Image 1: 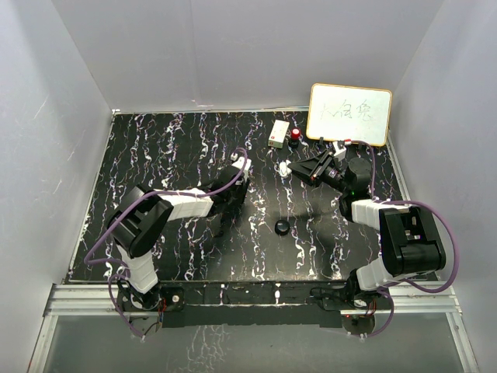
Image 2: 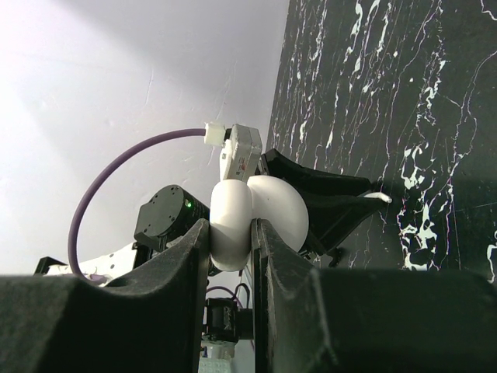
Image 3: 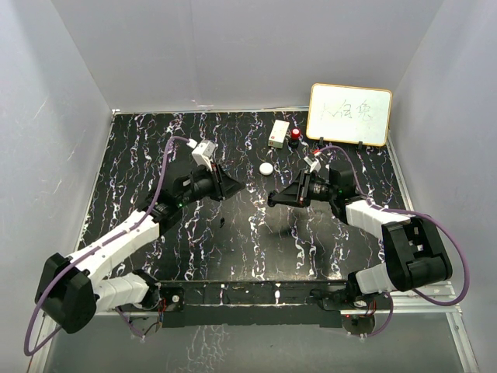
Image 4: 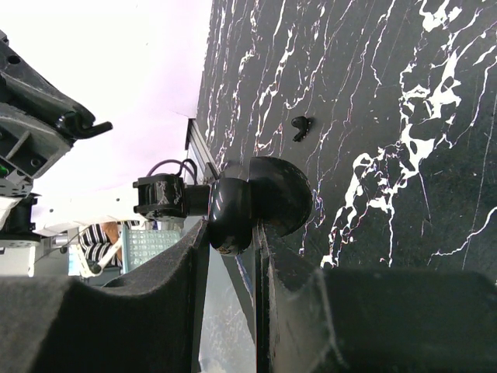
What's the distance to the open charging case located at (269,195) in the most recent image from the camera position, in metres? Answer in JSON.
{"estimate_m": 0.135}
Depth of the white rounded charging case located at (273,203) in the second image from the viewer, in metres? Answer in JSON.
{"estimate_m": 0.154}
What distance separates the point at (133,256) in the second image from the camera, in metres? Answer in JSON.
{"estimate_m": 0.377}
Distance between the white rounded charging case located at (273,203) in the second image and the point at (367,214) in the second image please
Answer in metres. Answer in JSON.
{"estimate_m": 0.195}
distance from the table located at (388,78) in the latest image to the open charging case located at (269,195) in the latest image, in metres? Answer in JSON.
{"estimate_m": 0.158}
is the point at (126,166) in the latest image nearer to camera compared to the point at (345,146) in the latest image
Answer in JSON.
{"estimate": false}
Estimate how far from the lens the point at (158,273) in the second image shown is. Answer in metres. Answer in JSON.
{"estimate_m": 0.080}
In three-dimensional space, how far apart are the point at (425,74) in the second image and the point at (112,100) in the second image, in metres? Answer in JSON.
{"estimate_m": 0.713}
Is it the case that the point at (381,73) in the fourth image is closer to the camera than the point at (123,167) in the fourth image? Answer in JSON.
{"estimate": true}
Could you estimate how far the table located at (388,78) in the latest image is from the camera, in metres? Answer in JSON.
{"estimate_m": 0.227}
